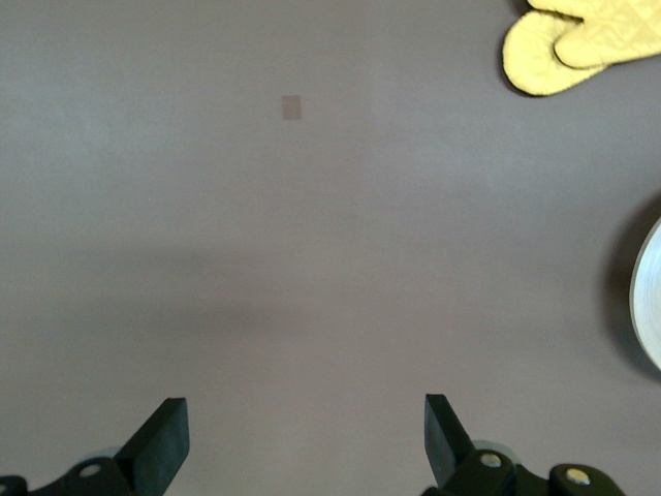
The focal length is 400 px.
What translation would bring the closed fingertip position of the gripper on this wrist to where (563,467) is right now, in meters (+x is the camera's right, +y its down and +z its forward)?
(0.068, -0.008, -0.065)

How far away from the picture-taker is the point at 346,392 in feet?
1.851

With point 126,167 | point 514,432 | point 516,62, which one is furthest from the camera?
point 514,432

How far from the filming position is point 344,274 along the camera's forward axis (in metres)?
0.537

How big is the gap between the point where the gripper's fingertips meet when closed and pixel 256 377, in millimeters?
424

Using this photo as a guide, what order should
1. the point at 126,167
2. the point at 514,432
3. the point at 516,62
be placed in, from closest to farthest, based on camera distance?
the point at 516,62 → the point at 126,167 → the point at 514,432

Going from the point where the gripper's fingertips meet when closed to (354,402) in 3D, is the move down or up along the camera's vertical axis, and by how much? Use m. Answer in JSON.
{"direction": "down", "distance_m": 0.151}

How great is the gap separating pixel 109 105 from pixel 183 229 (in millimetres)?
180

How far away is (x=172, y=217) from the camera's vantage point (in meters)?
0.525

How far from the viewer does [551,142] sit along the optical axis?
1.672ft

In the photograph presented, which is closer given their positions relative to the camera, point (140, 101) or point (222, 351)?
point (140, 101)

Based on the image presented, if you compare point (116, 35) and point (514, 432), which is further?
point (514, 432)

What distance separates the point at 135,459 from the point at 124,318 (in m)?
0.494

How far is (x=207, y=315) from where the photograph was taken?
546mm

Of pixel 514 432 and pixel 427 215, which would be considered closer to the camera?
pixel 427 215

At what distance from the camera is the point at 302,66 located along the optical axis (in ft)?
1.628

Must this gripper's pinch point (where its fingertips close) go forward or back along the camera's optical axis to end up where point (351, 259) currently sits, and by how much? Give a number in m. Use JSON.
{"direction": "forward", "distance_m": 0.369}

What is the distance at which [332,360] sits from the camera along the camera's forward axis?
0.556 meters

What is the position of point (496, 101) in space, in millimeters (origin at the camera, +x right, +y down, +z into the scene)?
(205, -190, 502)

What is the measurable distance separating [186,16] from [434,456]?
0.547 metres

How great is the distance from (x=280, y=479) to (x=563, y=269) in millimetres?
502

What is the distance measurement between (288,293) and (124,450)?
42.5 cm

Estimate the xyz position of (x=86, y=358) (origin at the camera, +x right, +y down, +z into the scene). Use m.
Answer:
(-0.348, 0.148, 0.558)

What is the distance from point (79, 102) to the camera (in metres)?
0.504

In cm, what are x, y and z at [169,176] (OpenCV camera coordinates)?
(-21.2, -9.9, 51.7)

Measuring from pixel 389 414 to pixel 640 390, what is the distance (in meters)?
0.358

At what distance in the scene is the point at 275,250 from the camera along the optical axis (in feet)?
1.742
